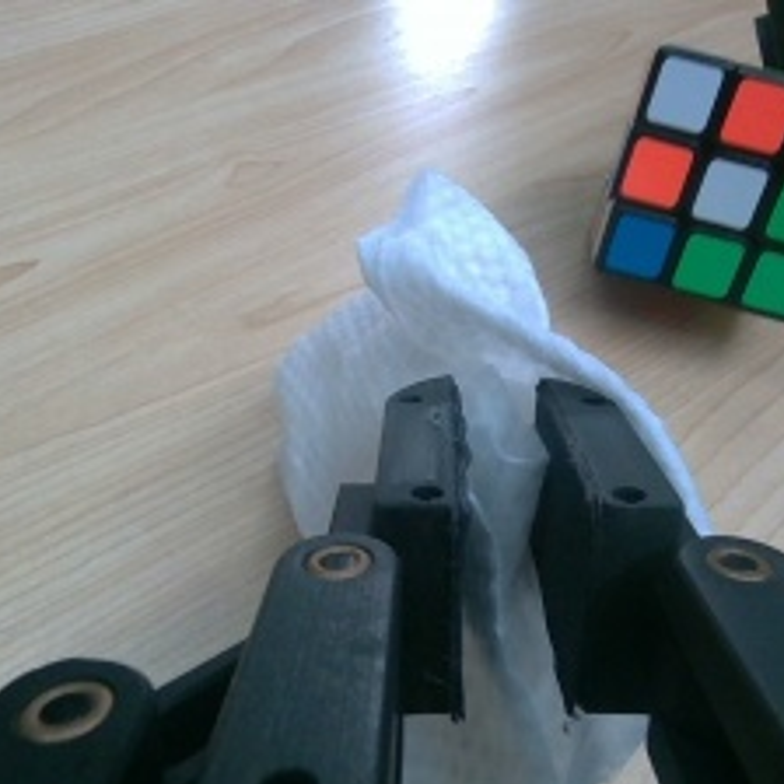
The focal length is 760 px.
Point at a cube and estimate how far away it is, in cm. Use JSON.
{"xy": [733, 187], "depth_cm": 19.4}
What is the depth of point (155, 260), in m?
0.22
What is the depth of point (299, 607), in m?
0.07
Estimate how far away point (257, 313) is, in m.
0.21
